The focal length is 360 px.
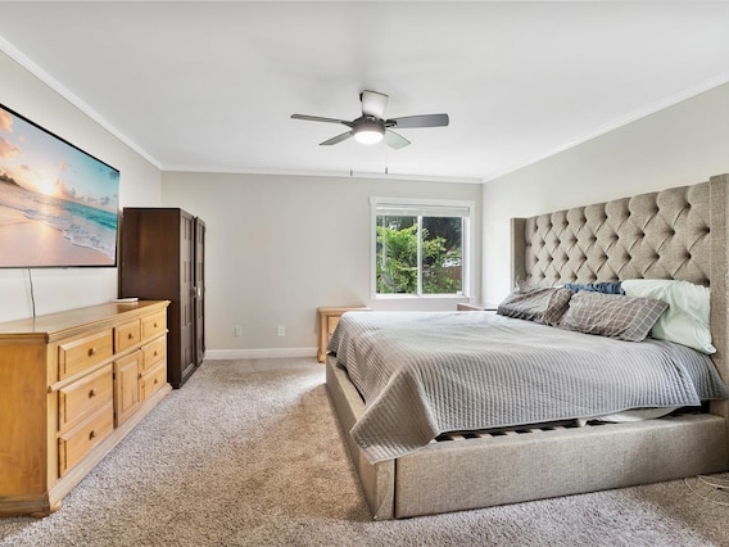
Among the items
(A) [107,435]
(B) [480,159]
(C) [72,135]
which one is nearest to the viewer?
(A) [107,435]

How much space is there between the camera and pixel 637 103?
267 cm

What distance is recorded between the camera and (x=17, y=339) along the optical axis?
1.60 m

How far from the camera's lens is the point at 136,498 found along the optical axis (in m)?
1.78

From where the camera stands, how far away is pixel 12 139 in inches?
73.5

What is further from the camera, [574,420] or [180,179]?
[180,179]

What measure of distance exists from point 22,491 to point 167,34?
2313mm

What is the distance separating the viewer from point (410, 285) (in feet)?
16.4

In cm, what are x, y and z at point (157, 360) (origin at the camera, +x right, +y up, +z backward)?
(-171, -71, -296)

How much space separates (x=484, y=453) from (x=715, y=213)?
6.23 feet

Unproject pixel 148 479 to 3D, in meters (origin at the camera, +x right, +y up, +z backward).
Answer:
(-1.17, -1.11, -1.94)

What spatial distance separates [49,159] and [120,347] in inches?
47.7

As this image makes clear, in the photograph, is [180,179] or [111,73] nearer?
[111,73]

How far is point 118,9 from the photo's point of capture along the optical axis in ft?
5.53

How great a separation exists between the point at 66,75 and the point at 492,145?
3.44 metres

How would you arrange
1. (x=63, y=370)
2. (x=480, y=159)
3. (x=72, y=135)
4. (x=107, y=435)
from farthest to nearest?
(x=480, y=159)
(x=72, y=135)
(x=107, y=435)
(x=63, y=370)

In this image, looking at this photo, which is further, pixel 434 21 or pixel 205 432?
pixel 205 432

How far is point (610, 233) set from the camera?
2942 mm

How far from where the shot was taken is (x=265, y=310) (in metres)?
4.51

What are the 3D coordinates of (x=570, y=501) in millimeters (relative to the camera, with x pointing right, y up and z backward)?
(1011, -1121, -1813)

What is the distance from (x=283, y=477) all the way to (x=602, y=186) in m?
3.28

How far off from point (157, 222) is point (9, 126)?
149 cm

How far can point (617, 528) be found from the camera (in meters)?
1.63
